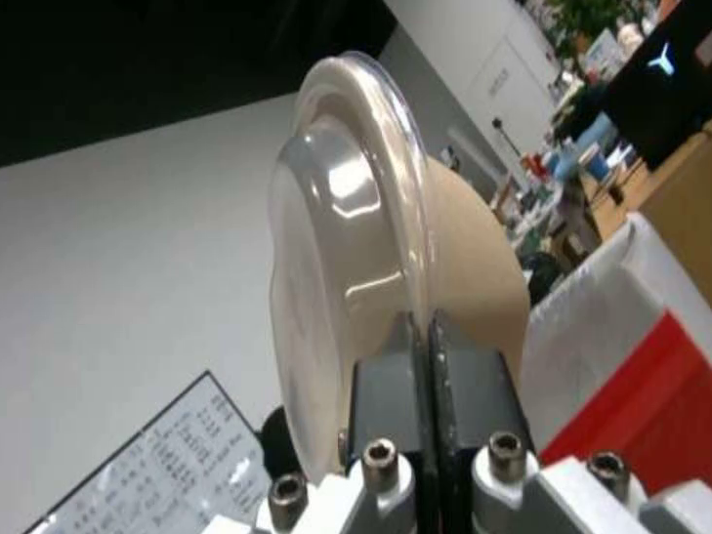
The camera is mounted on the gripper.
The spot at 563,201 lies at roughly 2.7 m from the camera.
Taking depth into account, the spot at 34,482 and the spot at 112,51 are 2.8 m apart.
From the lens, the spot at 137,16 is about 4.5 m away.
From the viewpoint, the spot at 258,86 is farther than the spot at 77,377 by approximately 2.6 m.
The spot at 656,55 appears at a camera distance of 1.4 m.
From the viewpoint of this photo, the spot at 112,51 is 4.1 m away.
